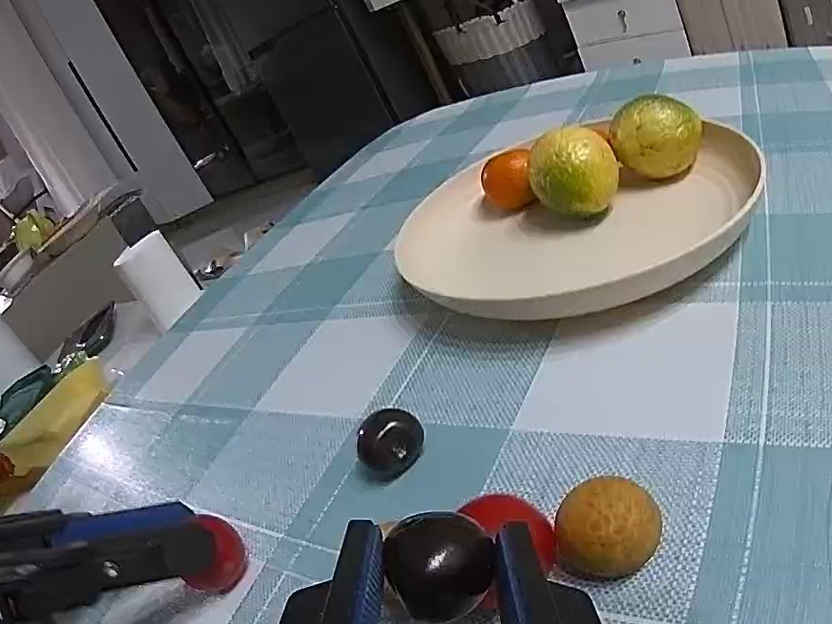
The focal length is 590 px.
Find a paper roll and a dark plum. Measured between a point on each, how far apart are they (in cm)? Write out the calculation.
Paper roll: pixel (156, 274), depth ≈ 66.4 cm
Dark plum: pixel (440, 565), depth ≈ 11.7 cm
Gap across the image ≈ 39.9 cm
Depth gap = 66.4 − 11.7 = 54.7 cm
Straight-line distance = √(gap across the image² + depth gap²) = √(39.9² + 54.7²) = 67.7 cm
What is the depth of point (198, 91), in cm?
237.1
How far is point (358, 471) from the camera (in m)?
0.233
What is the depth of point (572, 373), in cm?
22.4
